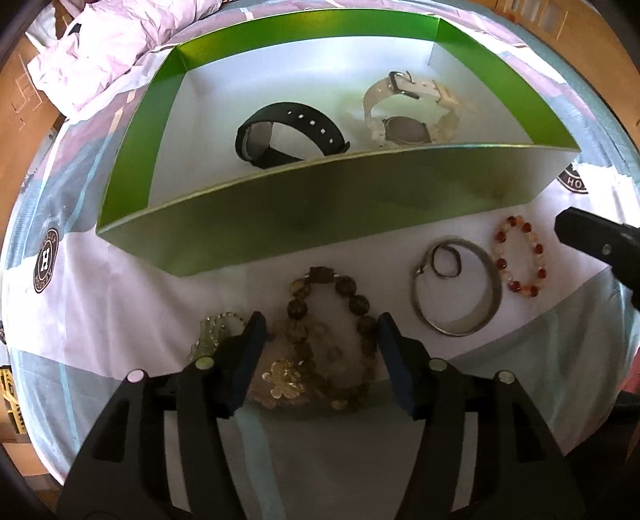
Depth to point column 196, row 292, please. The camera is 5.3 inches from point column 196, row 292.
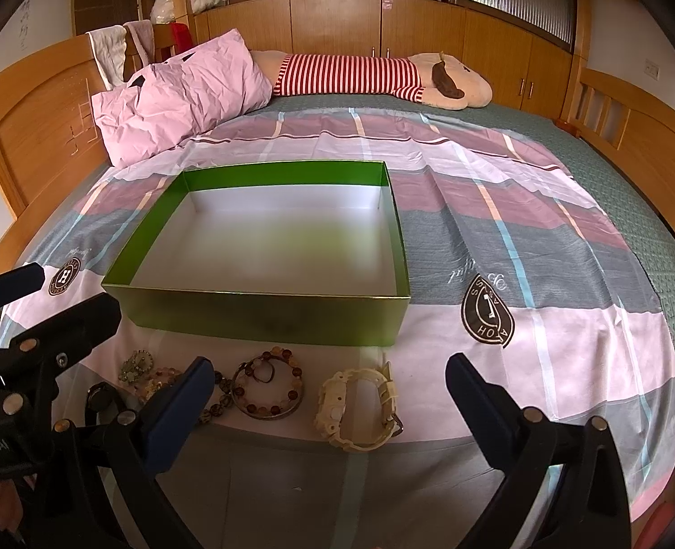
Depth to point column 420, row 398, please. The camera is 8.1 inches from point column 420, row 398.
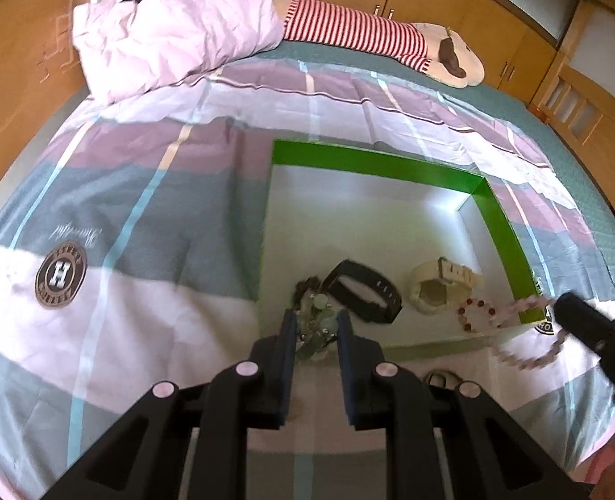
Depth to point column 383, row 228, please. The camera is 12.4 inches from point column 383, row 228.
